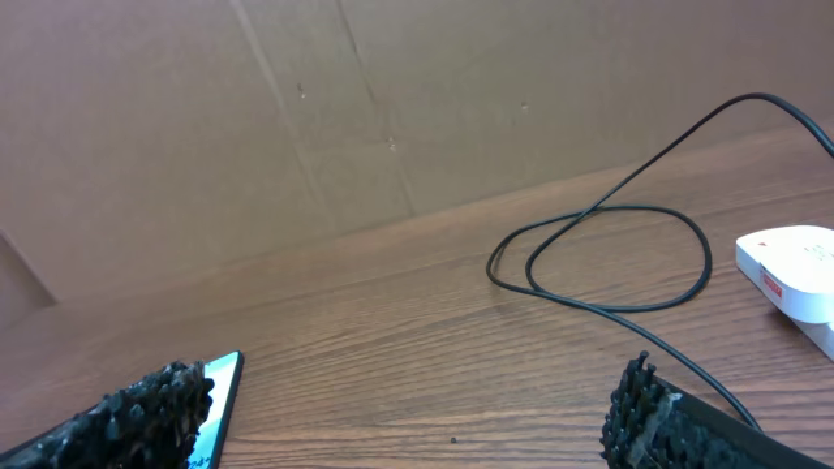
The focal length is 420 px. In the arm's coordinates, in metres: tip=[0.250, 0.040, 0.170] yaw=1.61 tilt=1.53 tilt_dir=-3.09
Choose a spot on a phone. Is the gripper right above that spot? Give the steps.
Phone: pixel (224, 369)
Where the gripper would land: below the image
Gap right in the image ≈ -0.276 m
Gap up in the image ≈ 0.263 m
Image right, in the arm's axes = (cos(yaw), sin(yaw)) = (cos(1.61), sin(1.61)) = (-0.039, 0.999)
Image up, in the arm's axes = (-sin(yaw), cos(yaw)) = (-0.999, -0.039)
Move = gap right × image right + gap up × image up = -0.276 × (-0.039, 0.999) + 0.263 × (-0.999, -0.039) = (-0.252, -0.286) m
Goal = tip + move = (0.250, 0.040) + (-0.252, -0.286) = (-0.002, -0.246) m
Distance to move = √((-0.252)² + (-0.286)²) = 0.381 m
Lined up (within 0.02 m)? 0.381 ≥ 0.02, so no
